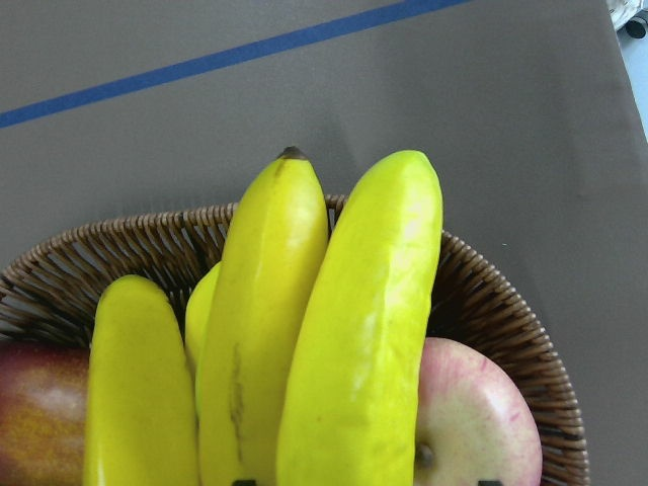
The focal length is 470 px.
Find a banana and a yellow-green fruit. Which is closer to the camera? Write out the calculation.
Banana: at (351, 394), depth ~ 13.2 cm
Yellow-green fruit: at (140, 419), depth ~ 16.9 cm
Depths: 13.2 < 16.9
Closer: banana
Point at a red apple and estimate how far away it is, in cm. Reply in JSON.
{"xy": [478, 437], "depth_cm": 15.6}
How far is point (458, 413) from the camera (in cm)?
15.9
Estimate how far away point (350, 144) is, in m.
0.259
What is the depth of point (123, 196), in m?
0.282
